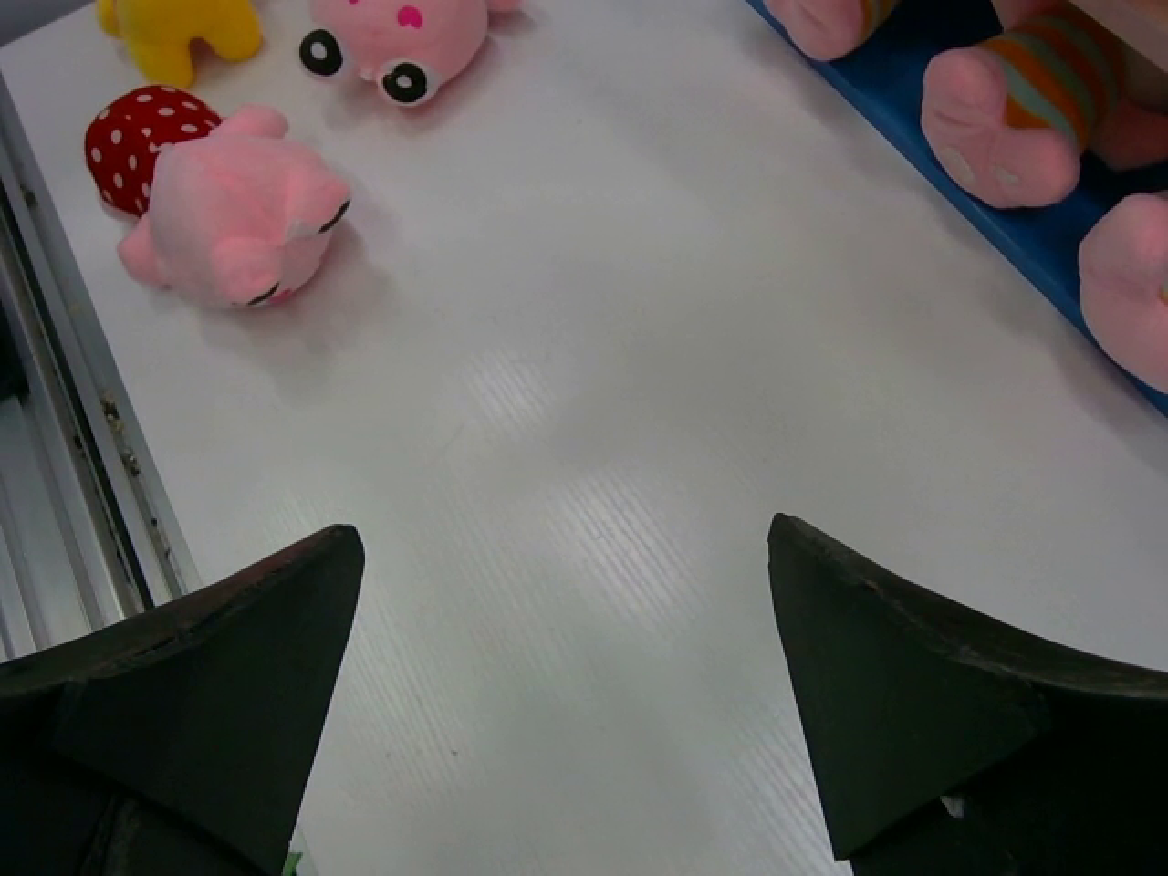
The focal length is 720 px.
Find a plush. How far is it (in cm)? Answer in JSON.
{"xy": [411, 46], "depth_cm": 46.1}
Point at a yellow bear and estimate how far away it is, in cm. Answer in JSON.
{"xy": [156, 28], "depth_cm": 50.6}
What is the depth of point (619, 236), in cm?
44.2
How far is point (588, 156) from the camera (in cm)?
47.1
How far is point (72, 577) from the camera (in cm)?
39.0
